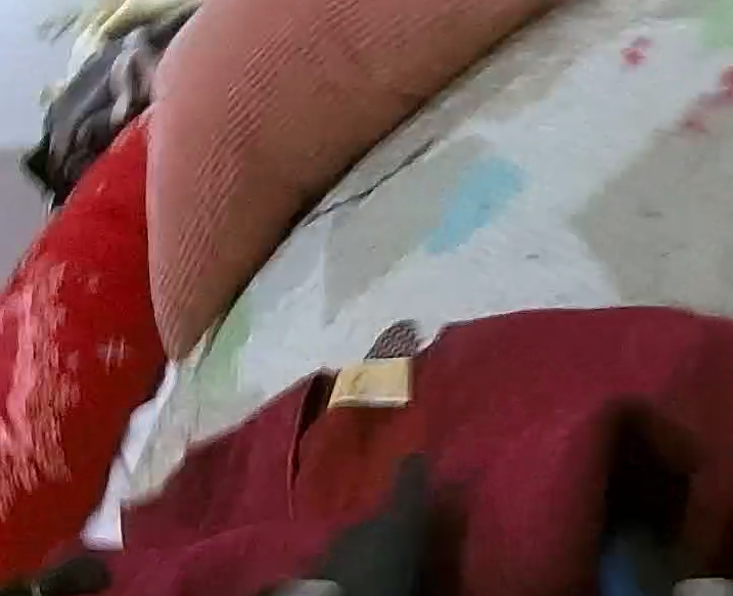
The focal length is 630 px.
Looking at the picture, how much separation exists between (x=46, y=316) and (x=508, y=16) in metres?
0.55

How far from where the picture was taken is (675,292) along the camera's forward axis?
0.17 m

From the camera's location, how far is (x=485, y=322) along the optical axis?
0.22 m

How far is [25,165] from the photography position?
1.10 metres

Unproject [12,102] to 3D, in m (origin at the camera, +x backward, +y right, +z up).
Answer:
(-1.656, -1.114, 0.586)

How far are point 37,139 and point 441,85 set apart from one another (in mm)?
1687

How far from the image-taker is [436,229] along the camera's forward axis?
31.2 cm

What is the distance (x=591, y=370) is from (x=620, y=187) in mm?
81

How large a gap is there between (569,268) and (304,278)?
0.742 feet

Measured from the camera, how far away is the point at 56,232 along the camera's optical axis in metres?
0.72

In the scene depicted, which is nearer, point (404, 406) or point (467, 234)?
point (404, 406)

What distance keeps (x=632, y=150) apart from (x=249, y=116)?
0.890 feet

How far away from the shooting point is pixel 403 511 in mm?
103

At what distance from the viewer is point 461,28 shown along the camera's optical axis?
0.36m

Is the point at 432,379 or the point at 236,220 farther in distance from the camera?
the point at 236,220

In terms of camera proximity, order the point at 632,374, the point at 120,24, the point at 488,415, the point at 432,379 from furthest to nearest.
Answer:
1. the point at 120,24
2. the point at 432,379
3. the point at 488,415
4. the point at 632,374

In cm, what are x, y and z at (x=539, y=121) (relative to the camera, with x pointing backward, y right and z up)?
(-29.2, 8.2, 8.7)

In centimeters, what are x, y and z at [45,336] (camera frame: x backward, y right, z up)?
(-61.5, -34.8, -3.8)

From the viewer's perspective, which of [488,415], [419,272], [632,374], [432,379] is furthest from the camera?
[419,272]

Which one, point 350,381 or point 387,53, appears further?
point 387,53

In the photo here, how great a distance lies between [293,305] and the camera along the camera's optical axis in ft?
1.34

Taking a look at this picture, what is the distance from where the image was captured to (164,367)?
642 mm

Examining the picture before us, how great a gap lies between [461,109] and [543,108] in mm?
78
